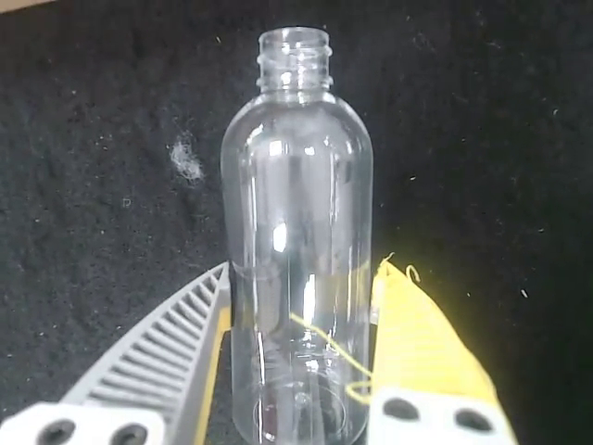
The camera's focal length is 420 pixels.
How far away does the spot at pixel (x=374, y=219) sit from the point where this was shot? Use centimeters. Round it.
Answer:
15 cm
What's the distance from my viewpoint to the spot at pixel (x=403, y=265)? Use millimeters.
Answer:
146 mm
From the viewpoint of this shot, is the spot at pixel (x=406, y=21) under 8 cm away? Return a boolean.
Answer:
False
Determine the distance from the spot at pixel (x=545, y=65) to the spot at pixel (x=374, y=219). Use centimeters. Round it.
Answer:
7 cm
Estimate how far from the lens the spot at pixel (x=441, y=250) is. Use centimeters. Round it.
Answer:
14 cm
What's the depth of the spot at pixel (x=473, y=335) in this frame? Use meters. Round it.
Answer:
0.15 m
